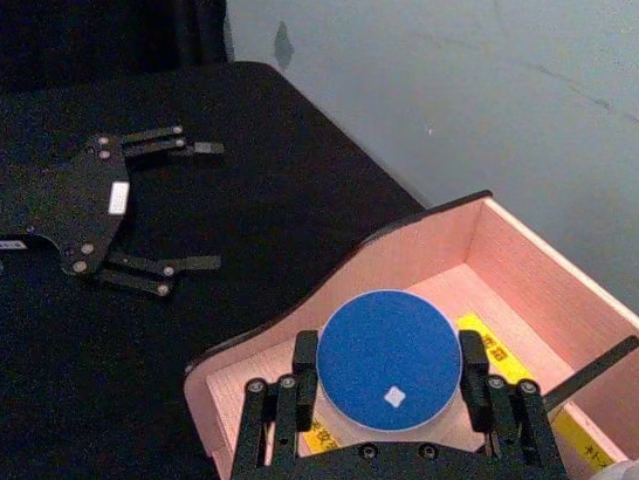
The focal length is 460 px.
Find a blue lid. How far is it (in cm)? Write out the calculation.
Position in the image: (389, 351)
Endpoints: (389, 290), (389, 430)
Apparent span = 430 - 290 = 140 px
Real span ≈ 4.4 cm
Distance from the camera = focal length × real span / apparent span = 460 × 4.4 / 140 = 14.5 cm
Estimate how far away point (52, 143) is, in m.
0.530
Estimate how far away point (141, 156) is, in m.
0.274
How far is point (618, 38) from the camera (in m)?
0.271
